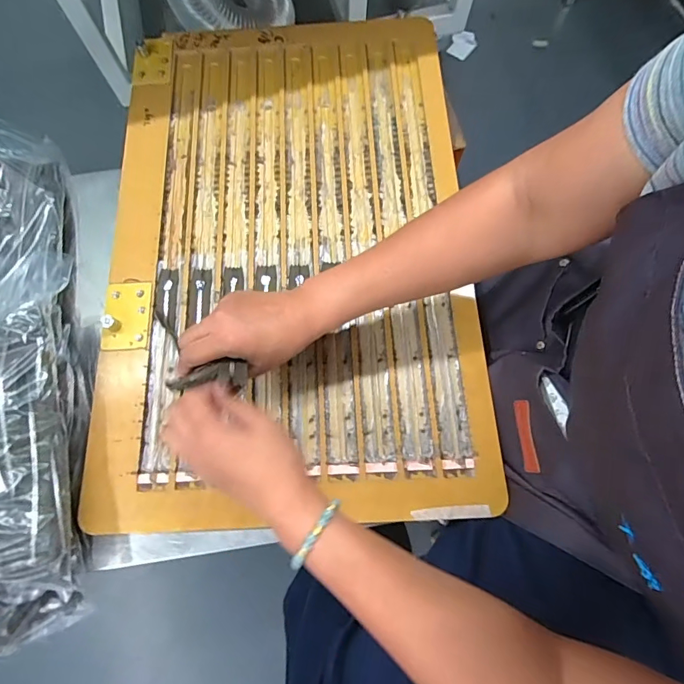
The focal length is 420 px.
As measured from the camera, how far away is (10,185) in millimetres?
539

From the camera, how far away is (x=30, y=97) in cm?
132.2

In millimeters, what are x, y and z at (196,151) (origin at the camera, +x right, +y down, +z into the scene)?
(-206, -269, 576)

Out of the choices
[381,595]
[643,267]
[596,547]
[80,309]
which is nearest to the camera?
[643,267]

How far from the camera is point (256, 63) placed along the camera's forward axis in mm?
617

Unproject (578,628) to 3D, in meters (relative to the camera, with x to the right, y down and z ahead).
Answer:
(0.191, 0.232, 0.352)

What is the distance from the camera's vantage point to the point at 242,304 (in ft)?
1.256

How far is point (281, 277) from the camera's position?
0.517 meters

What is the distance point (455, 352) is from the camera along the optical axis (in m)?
0.490

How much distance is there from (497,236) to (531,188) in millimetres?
45

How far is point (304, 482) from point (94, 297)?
1.277ft

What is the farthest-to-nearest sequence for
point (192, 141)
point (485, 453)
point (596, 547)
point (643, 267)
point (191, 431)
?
1. point (192, 141)
2. point (485, 453)
3. point (596, 547)
4. point (191, 431)
5. point (643, 267)

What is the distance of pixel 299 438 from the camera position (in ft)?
1.523

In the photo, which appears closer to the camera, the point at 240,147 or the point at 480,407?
the point at 480,407

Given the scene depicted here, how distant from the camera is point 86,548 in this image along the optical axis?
0.434 metres

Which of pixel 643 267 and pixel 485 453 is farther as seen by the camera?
pixel 485 453

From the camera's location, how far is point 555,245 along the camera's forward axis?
34.9cm

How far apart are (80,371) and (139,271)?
140mm

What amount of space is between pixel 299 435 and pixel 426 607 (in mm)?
222

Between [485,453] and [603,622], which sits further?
[485,453]

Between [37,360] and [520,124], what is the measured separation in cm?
191.4

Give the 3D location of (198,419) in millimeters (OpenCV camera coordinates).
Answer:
(-116, 62, 337)

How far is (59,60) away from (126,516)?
1496 mm
